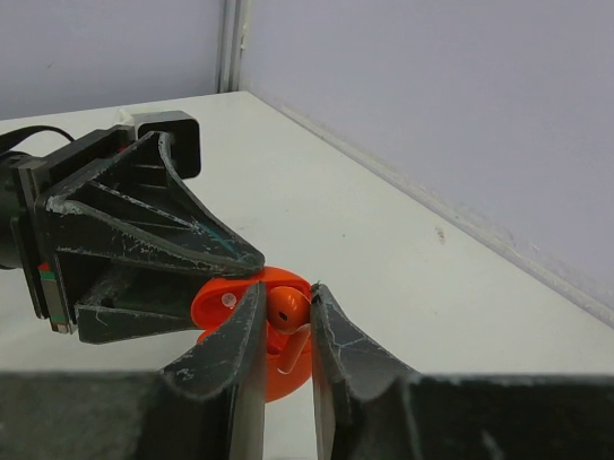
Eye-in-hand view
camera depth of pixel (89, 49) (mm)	623
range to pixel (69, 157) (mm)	182
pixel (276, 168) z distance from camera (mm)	582
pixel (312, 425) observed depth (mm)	301
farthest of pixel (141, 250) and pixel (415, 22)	pixel (415, 22)
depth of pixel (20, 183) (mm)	161
